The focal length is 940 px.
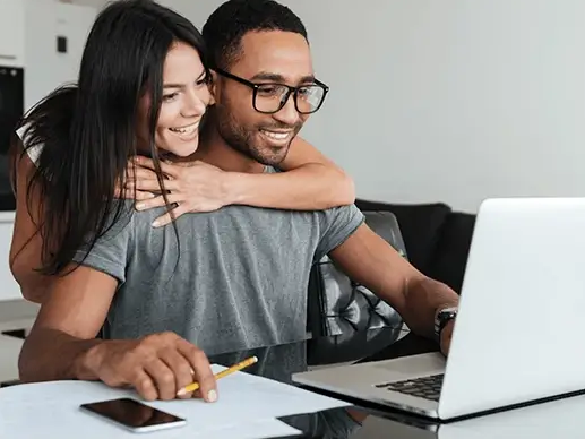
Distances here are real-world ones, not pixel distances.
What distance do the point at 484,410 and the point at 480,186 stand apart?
136 inches

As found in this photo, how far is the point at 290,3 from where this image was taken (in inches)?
214

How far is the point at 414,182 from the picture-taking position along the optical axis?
186 inches

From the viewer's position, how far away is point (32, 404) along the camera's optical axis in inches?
41.0

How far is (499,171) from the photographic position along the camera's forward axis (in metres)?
4.34

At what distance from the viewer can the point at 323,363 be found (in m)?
1.36

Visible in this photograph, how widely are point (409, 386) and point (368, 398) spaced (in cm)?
8

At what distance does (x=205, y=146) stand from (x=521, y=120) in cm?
272

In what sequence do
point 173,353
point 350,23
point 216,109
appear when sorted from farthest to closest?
point 350,23 → point 216,109 → point 173,353

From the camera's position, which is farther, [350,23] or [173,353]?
[350,23]

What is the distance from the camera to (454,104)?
453 cm

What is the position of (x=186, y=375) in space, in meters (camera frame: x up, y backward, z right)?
(-0.17, -1.04, -0.12)

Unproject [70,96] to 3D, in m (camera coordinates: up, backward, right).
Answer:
(0.22, -1.67, -0.39)

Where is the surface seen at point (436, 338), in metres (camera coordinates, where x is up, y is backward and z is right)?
(-0.20, -1.56, 0.24)

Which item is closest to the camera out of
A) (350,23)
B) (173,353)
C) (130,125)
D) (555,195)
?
(173,353)

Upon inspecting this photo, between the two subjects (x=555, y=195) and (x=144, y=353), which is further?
(x=555, y=195)

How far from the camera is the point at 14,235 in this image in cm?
185

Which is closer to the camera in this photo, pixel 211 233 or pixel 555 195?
pixel 211 233

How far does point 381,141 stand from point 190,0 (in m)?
1.85

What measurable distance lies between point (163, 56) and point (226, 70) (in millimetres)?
248

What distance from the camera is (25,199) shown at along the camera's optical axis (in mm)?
1768

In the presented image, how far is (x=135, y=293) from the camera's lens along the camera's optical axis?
1.61 m

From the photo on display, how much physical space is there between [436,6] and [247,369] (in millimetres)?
3621
